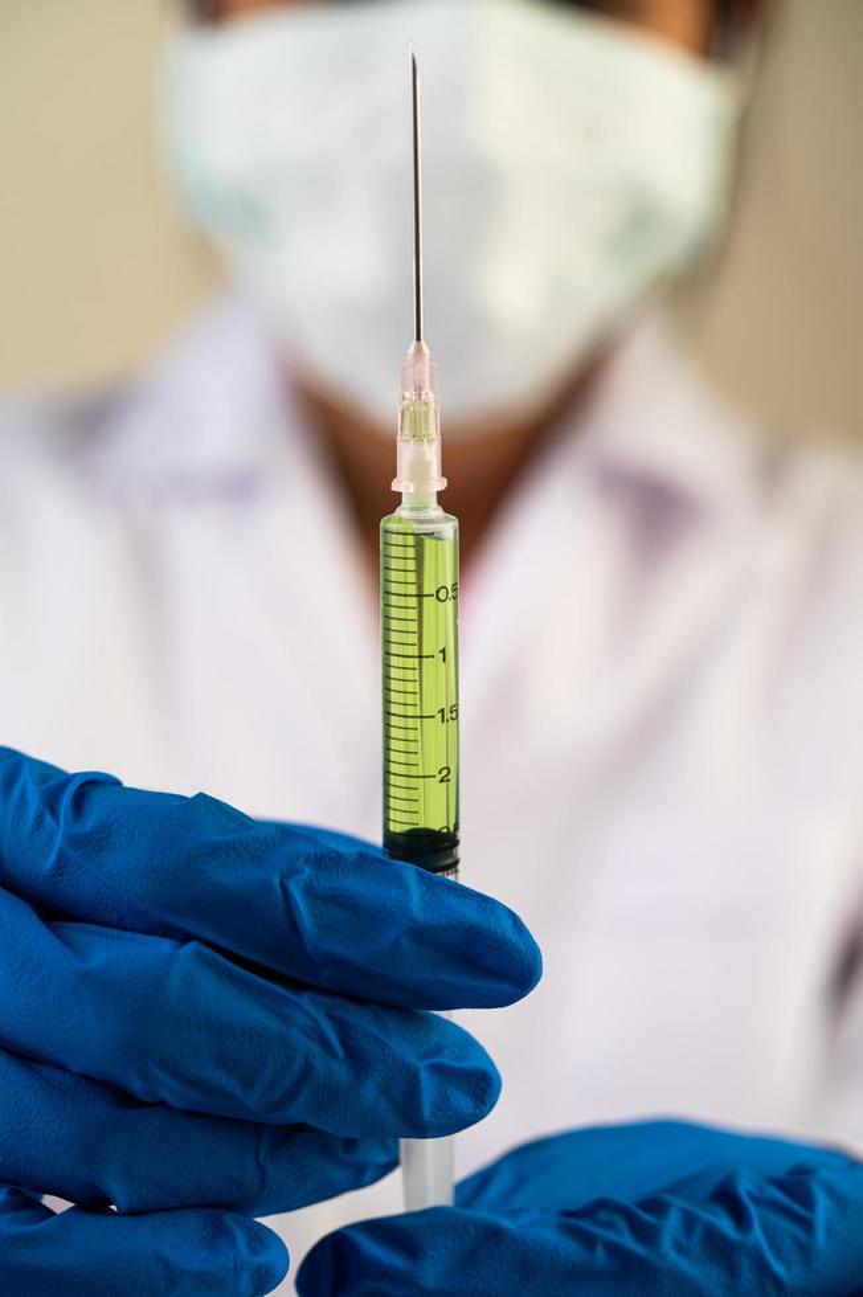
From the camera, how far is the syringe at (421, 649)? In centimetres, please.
28.3 cm
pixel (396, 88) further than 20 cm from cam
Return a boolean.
True
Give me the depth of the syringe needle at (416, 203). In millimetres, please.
278 mm
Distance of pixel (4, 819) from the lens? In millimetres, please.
285 mm
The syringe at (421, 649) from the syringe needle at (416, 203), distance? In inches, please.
2.4 in
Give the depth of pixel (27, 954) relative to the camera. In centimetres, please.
27.7 cm
